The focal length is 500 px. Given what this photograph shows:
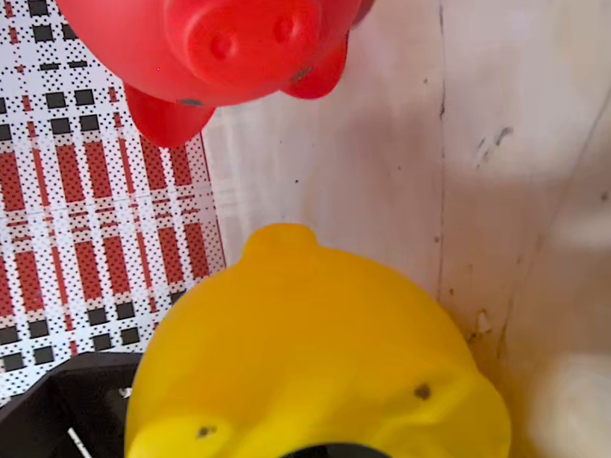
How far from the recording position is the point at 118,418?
19.2 centimetres

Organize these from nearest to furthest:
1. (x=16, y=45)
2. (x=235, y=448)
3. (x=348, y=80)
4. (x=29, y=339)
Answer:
(x=235, y=448)
(x=348, y=80)
(x=29, y=339)
(x=16, y=45)

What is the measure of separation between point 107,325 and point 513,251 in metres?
0.599

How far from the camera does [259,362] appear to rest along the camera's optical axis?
0.100 m

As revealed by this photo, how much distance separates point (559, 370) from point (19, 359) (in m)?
0.639

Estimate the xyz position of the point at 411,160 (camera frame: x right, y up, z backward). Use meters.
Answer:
(0.034, 0.020, -0.167)

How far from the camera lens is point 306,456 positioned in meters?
0.098

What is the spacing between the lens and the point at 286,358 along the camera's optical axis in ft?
0.328

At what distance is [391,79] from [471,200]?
53 millimetres

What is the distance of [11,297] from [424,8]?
2.014 feet

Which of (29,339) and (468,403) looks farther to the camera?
(29,339)

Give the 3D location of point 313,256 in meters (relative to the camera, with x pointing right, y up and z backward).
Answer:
(0.002, -0.007, -0.131)

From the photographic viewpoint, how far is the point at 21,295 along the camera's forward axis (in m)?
0.603

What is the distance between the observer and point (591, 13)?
99 millimetres

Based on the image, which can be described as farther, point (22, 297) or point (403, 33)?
point (22, 297)

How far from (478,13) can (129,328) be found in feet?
1.972

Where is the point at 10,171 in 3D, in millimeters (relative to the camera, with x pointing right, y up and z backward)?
(-367, 64, -621)

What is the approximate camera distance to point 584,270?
10.7cm

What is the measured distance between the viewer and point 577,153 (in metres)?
0.105

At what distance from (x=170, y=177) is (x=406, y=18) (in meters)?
0.562

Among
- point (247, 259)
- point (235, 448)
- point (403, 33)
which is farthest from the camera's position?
point (403, 33)

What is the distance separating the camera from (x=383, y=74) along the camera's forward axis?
0.176 meters

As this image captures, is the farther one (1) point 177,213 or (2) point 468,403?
(1) point 177,213
